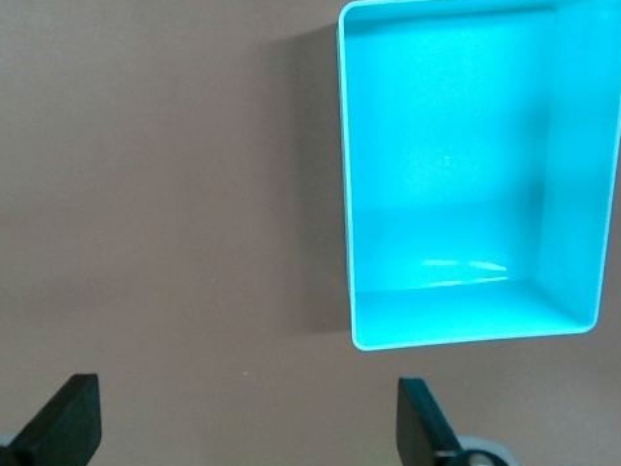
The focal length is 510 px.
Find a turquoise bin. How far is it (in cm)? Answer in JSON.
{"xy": [483, 97], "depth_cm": 52.4}
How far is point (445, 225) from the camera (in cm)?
56.5
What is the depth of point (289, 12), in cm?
49.6
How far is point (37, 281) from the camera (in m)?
0.574
